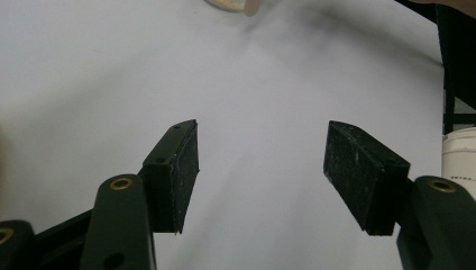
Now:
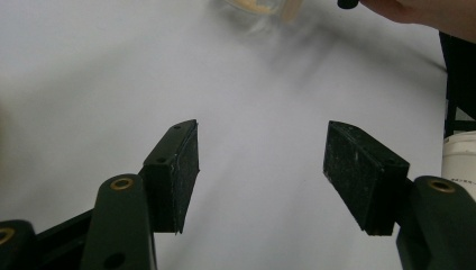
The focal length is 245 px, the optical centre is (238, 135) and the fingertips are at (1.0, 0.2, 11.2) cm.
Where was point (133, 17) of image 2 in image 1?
[129, 35]
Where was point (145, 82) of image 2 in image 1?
[143, 94]
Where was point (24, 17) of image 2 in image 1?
[23, 45]
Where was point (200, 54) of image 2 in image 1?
[198, 63]
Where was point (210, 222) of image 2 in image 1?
[214, 223]
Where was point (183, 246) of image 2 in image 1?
[190, 249]
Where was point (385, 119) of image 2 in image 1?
[382, 119]
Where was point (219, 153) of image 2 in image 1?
[219, 156]
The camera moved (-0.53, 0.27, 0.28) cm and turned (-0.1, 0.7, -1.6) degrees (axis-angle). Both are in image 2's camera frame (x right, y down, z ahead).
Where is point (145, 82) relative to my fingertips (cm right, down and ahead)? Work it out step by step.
In image 1: (143, 94)
Lens distortion: small
With the camera's turn undone = (143, 94) rotated by (0.1, -0.7, 1.6) degrees = (141, 91)
Parallax in y = 91 − 82 = 9 px, too small to triangulate
Depth by eye ≈ 20.3 cm
Right of the camera = (x − centre x) × depth ÷ focal length = (145 − 238) × 20.3 ÷ 245 = -7.7 cm
Down from the camera = (y − centre y) × depth ÷ focal length = (82 − 135) × 20.3 ÷ 245 = -4.4 cm
From the fingertips = (right, down, depth) − fingertips = (-7.7, -4.4, 20.3) − (1.0, 0.2, 11.2) = (-8.7, -4.6, 9.1) cm
Between the fingers? no
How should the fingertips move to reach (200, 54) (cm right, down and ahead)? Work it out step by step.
In image 1: (198, 63)
Lens distortion: small
With the camera's turn undone = (198, 63) rotated by (0.1, -0.7, 1.6) degrees = (197, 61)
Parallax in y = 61 − 54 = 7 px, too small to triangulate
Depth by eye ≈ 23.4 cm
Right of the camera = (x − centre x) × depth ÷ focal length = (200 − 238) × 23.4 ÷ 245 = -3.6 cm
Down from the camera = (y − centre y) × depth ÷ focal length = (54 − 135) × 23.4 ÷ 245 = -7.7 cm
From the fingertips = (right, down, depth) − fingertips = (-3.6, -7.7, 23.4) − (1.0, 0.2, 11.2) = (-4.6, -7.9, 12.2) cm
Between the fingers? no
